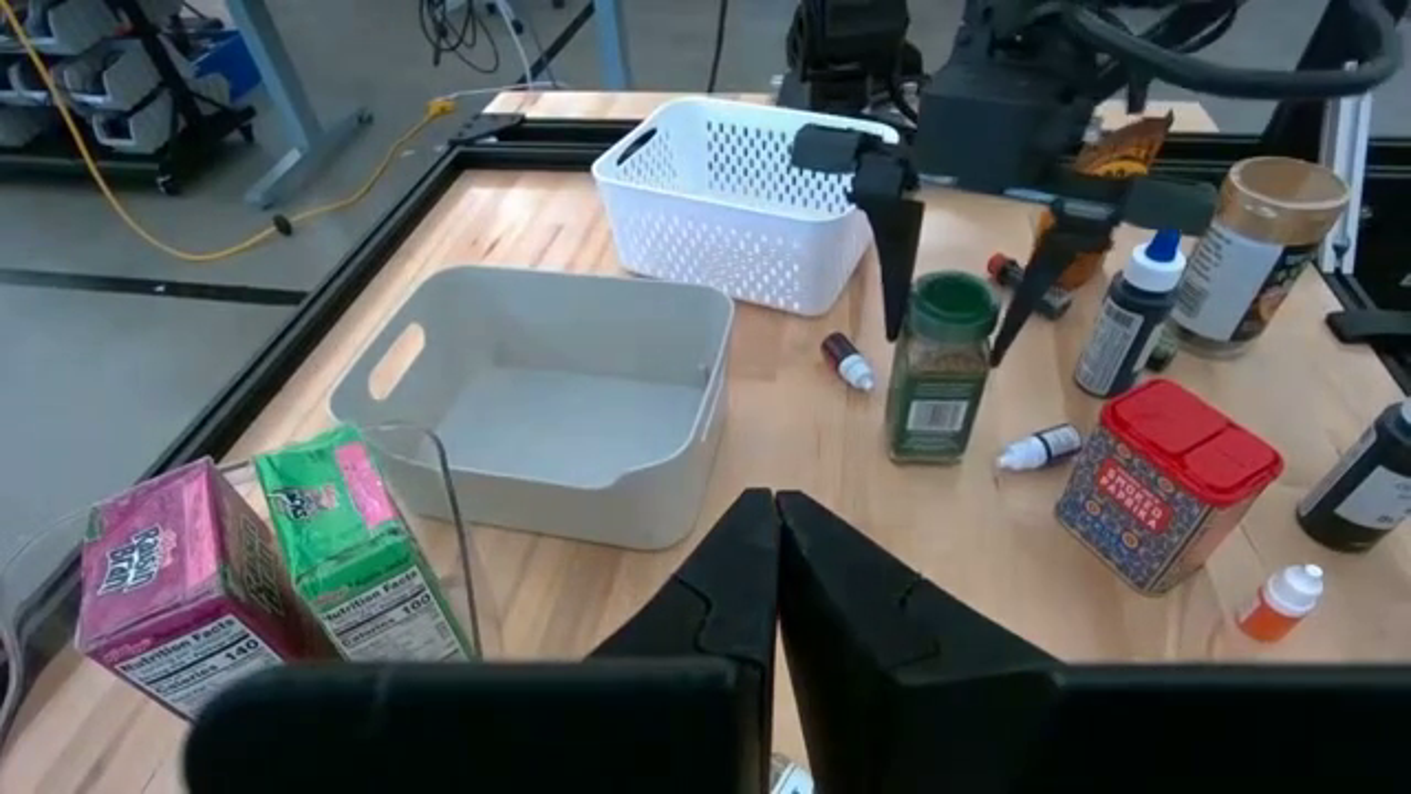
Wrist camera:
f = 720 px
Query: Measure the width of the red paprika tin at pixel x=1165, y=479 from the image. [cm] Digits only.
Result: 7.3
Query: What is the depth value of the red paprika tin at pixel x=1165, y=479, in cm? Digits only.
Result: 31.1
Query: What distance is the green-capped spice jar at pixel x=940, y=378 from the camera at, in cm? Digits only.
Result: 36.1
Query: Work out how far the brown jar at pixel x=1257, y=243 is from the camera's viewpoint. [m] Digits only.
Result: 0.402
